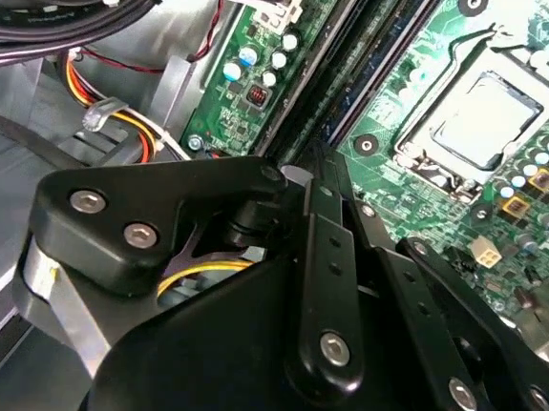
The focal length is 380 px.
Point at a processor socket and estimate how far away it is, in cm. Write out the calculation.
Location: (489, 102)
Edges: (438, 186), (523, 49)
Apparent size = sqrt((523 - 438)**2 + (186 - 49)**2) = 161 px
Physical size ~ 7.2 cm
Distance = focal length * physical size / apparent size = 380 * 7.2 / 161 = 17.0 cm
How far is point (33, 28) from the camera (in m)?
0.109
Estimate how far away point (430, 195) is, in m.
0.199
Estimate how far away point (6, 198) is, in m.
0.113
